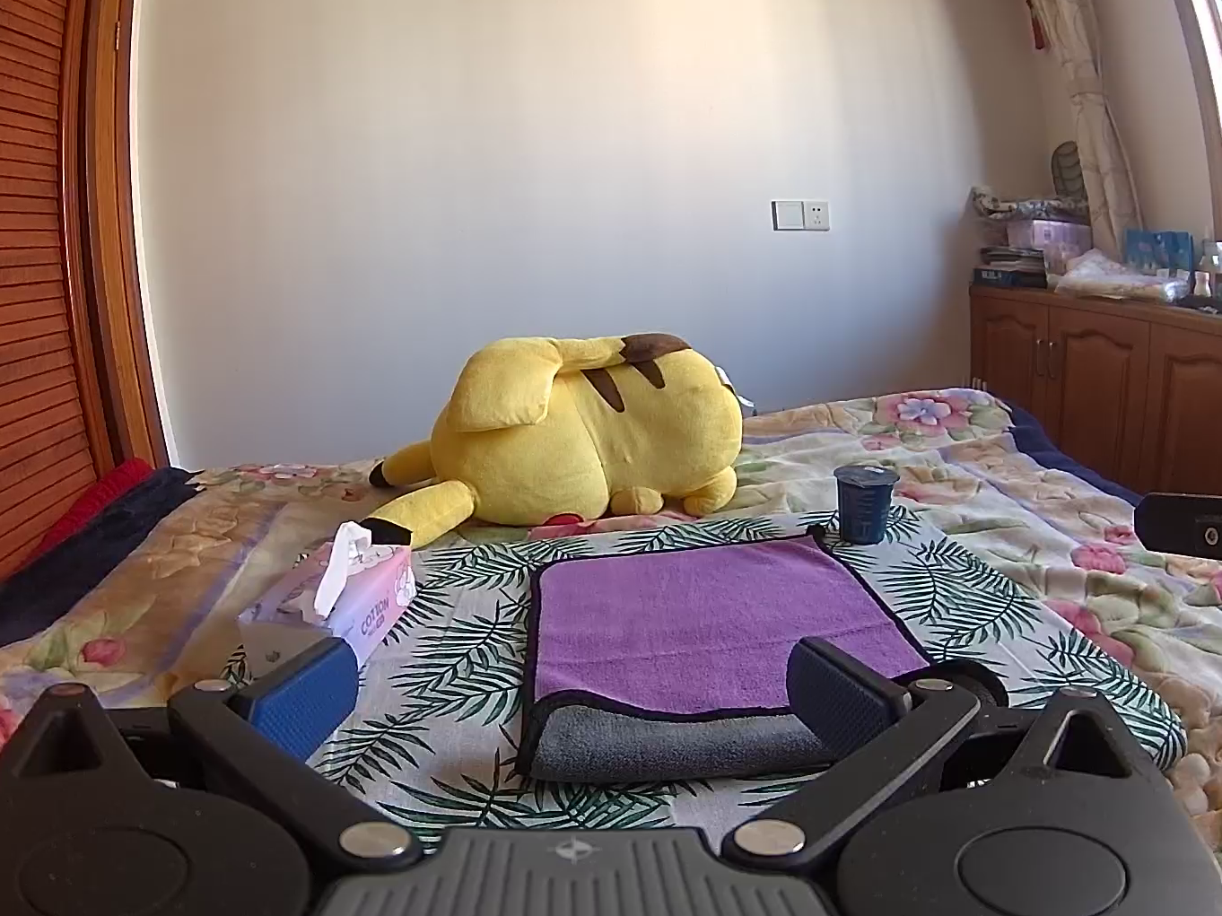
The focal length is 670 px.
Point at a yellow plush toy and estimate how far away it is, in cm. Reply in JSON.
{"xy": [589, 442], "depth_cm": 79.6}
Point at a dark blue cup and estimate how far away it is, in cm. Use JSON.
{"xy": [865, 502], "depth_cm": 61.6}
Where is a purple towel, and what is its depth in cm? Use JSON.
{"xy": [706, 622], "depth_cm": 50.8}
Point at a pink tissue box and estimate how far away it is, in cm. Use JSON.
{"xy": [356, 604], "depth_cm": 47.8}
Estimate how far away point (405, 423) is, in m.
1.844
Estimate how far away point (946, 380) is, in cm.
185.8
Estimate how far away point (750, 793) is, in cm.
33.1
